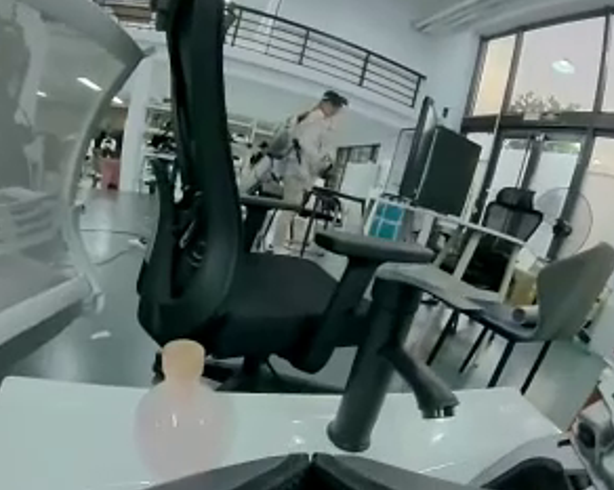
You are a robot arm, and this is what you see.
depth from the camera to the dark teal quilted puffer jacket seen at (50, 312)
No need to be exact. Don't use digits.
Not found.

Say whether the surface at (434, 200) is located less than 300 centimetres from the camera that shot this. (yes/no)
Yes.

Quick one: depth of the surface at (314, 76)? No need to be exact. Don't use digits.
Five hundred twenty-eight centimetres.

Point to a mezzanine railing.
(320, 41)

